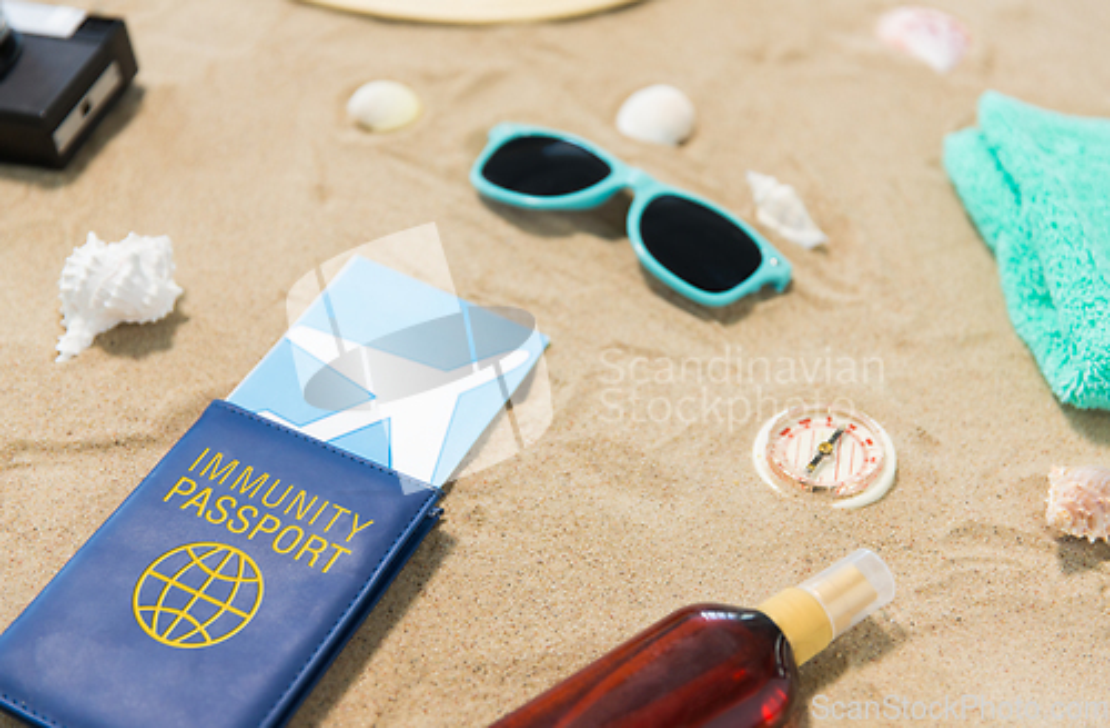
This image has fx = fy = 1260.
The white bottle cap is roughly 1.0 inches across.
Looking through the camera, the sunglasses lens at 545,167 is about 22.7 inches away.
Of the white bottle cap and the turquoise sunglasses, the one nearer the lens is the white bottle cap.
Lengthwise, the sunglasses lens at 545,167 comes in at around 2.3 inches.
